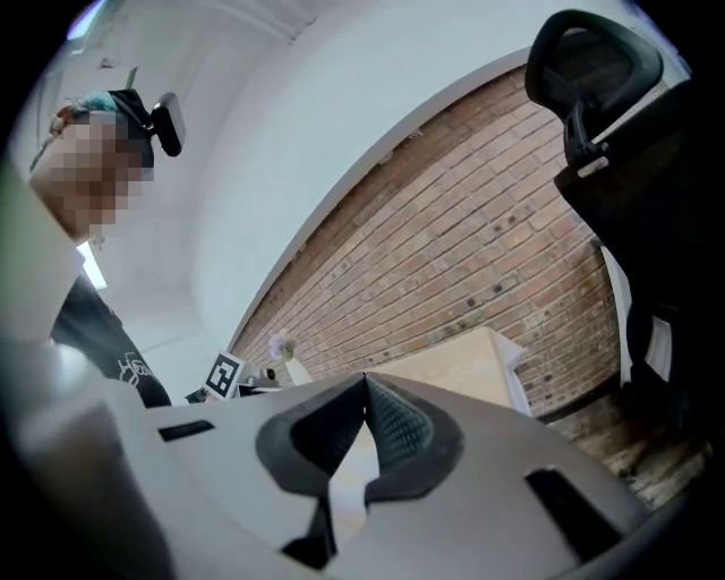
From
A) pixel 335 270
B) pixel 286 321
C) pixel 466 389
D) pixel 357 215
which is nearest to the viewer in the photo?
pixel 466 389

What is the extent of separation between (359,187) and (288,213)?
357 millimetres

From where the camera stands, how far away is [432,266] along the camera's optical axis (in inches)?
24.65

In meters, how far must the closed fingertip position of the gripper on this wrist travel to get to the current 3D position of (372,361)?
0.832

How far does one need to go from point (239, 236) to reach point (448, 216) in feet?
4.175

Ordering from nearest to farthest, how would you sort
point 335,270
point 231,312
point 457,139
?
point 457,139
point 335,270
point 231,312

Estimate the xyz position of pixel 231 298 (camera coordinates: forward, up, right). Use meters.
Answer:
(1.309, -0.084, -1.200)

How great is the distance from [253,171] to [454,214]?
1.141m

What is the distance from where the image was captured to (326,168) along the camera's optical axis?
590 mm

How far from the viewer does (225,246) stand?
1168 millimetres

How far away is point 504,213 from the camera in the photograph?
46.2 cm

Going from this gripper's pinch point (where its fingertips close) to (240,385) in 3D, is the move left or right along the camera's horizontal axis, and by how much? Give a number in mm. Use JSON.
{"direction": "left", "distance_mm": 159}

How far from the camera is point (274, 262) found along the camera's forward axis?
86.6 centimetres

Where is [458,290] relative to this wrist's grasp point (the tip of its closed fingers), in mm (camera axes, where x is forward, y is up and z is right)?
(490, 48, 355)

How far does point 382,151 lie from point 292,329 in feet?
3.825

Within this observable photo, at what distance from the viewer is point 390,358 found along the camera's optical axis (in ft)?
2.649

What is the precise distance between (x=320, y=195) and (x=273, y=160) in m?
0.438

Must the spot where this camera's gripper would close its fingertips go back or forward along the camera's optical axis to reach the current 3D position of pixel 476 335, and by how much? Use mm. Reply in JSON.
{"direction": "forward", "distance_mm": 330}

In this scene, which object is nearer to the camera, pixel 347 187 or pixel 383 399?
pixel 383 399

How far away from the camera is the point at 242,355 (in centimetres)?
190.7

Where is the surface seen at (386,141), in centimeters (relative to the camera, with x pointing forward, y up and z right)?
(49.3, 52.6, 7.6)

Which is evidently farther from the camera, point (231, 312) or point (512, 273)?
point (231, 312)

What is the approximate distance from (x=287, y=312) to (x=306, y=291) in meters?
0.288

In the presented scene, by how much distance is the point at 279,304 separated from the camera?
1.168m

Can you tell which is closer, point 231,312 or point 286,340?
point 286,340

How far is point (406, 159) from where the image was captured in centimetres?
57.2

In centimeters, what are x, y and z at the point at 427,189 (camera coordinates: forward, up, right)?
(56.8, 37.3, 23.3)
